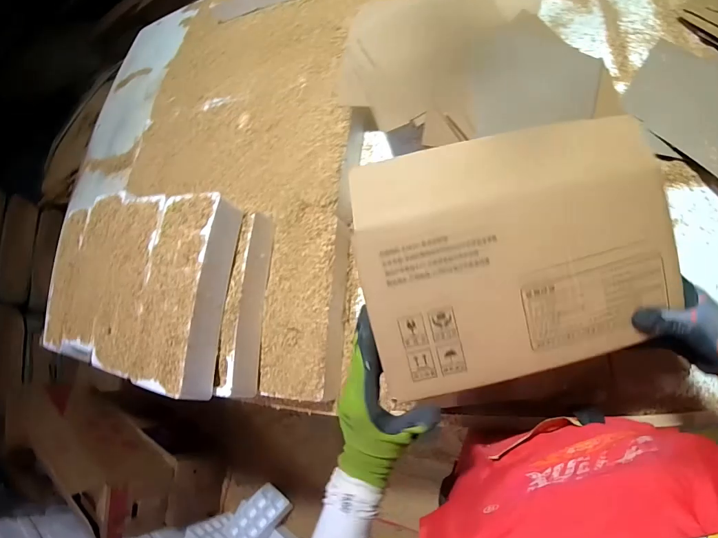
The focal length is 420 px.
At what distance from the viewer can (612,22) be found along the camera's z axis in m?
0.673

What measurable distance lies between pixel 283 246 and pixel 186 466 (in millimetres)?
1175

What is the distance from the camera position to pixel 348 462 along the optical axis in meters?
0.409

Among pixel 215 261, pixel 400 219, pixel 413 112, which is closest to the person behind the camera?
pixel 400 219

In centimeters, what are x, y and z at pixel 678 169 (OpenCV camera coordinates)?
(52.6, -17.4, 54.7)

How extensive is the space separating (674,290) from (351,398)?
0.334 metres

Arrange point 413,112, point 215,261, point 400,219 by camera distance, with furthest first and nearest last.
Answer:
point 413,112, point 215,261, point 400,219

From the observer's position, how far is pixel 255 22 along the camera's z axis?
0.938 metres

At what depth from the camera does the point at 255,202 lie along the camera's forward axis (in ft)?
2.483

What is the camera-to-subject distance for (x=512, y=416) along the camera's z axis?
1.838ft

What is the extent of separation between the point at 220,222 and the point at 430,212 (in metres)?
0.362

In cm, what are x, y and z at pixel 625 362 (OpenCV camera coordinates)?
(36.8, 13.4, 49.7)

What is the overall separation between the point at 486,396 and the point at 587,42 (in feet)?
2.339

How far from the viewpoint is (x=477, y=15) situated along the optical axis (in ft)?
2.066

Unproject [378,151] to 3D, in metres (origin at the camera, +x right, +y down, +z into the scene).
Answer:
(0.031, -0.219, 0.773)

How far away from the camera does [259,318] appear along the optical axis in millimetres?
673

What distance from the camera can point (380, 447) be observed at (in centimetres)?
38.9

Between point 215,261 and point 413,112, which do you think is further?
point 413,112

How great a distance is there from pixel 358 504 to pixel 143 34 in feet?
5.986

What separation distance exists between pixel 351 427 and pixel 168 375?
11.65 inches

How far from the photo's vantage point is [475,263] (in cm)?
35.8

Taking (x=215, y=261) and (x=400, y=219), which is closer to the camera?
(x=400, y=219)
